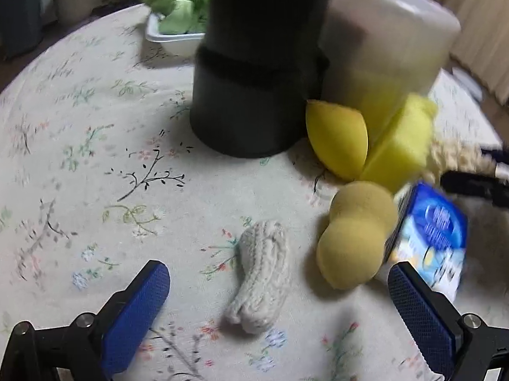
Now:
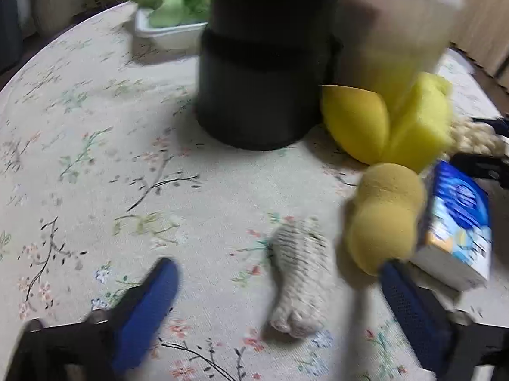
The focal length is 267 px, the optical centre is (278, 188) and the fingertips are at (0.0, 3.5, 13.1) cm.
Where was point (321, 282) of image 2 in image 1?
[273, 282]
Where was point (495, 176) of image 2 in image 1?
[487, 193]
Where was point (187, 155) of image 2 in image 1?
[176, 157]
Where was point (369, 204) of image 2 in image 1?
[341, 218]
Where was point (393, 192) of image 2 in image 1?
[365, 209]
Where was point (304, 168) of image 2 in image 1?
[282, 178]
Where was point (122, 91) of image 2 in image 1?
[127, 91]
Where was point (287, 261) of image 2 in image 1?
[249, 260]
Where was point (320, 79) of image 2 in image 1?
[305, 95]
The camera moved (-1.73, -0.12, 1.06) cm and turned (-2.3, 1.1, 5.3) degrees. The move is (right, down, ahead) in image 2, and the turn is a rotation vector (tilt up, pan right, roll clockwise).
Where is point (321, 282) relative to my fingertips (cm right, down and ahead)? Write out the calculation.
In image 1: (273, 282)
Lens distortion: small
With the camera's turn undone = (273, 282) rotated by (2.3, -1.1, -5.3) degrees = (276, 270)
Shift in x = 276 - 321 = -45 px
Pixels from centre = 276 - 278 = -2 px
Depth = (focal length × move right - pixels from centre × move ahead) / shift = (267 × (-1.73) - (-2) × 1.06) / (-45) = (-461.91 - (-2.12)) / (-45) = -459.79 / (-45) = 10.2 cm
Right of the camera ≈ 1.7 cm
Down from the camera ≈ 3.8 cm
From the fingertips = (right, down, depth) - fingertips = (1.7, 3.8, 10.2) - (0.0, 3.5, 13.1) = (1.7, 0.3, -2.9) cm
Between the fingers? maybe
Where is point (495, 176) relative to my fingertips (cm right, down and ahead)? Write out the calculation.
In image 1: (487, 193)
Lens distortion: too large to triangulate
Estimated depth ≈ 13.9 cm
Right of the camera ≈ 15.0 cm
Down from the camera ≈ -0.8 cm
From the fingertips = (right, down, depth) - fingertips = (15.0, -0.8, 13.9) - (0.0, 3.5, 13.1) = (15.0, -4.3, 0.8) cm
Between the fingers? no
